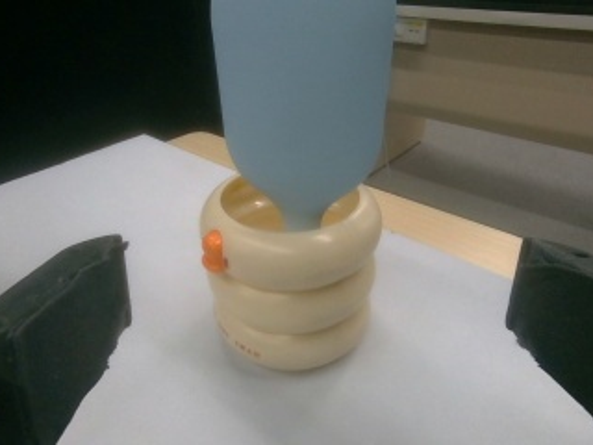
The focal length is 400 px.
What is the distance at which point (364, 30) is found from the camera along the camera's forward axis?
145 millimetres

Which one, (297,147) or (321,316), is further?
(321,316)

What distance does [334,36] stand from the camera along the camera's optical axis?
0.144m

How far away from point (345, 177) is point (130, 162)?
0.403 meters

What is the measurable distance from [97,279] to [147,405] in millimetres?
187

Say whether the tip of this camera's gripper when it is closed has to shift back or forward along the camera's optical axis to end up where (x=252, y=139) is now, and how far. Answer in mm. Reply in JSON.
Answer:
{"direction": "forward", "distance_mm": 62}

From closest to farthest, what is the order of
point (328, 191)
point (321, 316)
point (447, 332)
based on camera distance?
point (328, 191) < point (321, 316) < point (447, 332)

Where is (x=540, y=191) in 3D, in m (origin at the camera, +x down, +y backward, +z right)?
(-0.138, -1.854, 1.097)

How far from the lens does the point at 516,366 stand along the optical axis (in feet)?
0.839

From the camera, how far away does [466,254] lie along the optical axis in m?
0.385

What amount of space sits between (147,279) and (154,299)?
0.086ft

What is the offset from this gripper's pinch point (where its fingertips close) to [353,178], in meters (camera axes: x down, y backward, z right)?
(-0.026, -0.073, 0.022)

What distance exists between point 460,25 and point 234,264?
60.26 inches

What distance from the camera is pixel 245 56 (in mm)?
153

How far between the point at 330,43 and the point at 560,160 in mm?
2403

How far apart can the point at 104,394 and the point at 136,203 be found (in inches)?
9.13

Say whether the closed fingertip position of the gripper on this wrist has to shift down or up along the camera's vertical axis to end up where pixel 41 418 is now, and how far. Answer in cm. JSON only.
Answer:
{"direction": "down", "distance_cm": 2.4}

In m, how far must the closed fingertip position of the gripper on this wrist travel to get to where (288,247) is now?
0.086

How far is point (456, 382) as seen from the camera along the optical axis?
245 millimetres

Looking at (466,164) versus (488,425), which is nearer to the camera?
(488,425)

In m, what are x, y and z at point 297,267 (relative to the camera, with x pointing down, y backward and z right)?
(0.022, -0.200, 0.000)

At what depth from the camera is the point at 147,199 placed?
1.410ft

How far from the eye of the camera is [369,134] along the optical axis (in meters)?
0.173

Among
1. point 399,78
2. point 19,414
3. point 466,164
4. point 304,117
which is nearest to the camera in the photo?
point 19,414

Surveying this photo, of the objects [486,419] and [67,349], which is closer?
[67,349]

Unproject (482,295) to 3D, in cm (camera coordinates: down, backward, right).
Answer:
(5.5, -30.7, 13.9)

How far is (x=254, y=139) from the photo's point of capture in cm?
17.4
